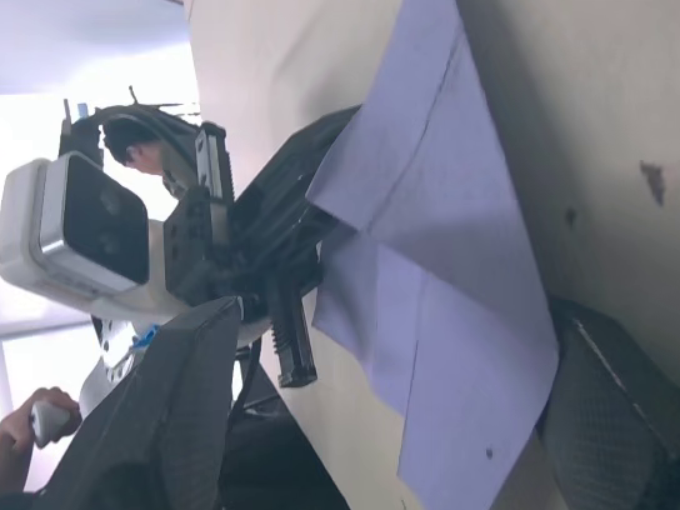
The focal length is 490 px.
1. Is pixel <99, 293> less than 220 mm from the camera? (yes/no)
yes
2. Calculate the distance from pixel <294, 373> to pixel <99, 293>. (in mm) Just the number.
75
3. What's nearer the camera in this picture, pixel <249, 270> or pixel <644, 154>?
pixel <644, 154>
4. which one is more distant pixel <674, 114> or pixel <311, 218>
pixel <311, 218>
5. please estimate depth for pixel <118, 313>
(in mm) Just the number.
181
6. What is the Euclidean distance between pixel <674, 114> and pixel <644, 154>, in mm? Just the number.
7
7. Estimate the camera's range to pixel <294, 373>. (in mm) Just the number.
173
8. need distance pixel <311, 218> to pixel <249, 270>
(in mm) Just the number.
38
